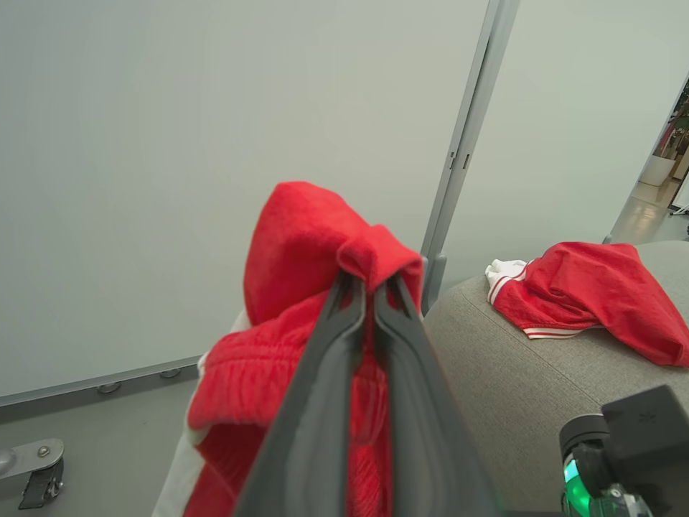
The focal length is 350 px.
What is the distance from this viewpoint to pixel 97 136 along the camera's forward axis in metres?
0.447

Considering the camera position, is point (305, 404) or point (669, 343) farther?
point (669, 343)

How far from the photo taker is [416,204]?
78.2 centimetres

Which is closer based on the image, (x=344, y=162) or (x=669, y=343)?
(x=669, y=343)

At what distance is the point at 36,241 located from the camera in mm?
471

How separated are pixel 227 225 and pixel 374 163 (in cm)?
29.5

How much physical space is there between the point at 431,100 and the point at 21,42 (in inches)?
23.94

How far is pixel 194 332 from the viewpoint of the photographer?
0.661m

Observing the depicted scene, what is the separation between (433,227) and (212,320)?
1.765 ft

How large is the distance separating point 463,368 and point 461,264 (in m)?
0.508

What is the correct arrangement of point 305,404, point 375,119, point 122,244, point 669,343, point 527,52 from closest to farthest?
point 305,404
point 669,343
point 122,244
point 375,119
point 527,52

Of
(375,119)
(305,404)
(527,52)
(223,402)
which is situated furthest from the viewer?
(527,52)

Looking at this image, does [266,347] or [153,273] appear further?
[153,273]

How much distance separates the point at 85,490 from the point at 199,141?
1.784 ft

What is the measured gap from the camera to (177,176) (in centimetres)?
51.7

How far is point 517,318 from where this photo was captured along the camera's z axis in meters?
0.487

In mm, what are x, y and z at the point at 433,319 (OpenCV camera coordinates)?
(152, 101, 590)

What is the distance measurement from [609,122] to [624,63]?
16.6 cm

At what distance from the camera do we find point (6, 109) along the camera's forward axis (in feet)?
1.279

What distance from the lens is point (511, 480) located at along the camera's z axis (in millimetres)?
456

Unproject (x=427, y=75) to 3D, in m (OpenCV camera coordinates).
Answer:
(0.157, -0.343, 0.636)

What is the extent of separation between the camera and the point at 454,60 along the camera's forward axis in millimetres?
649

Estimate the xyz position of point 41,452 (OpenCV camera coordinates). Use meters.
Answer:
(-0.416, 0.267, 0.485)
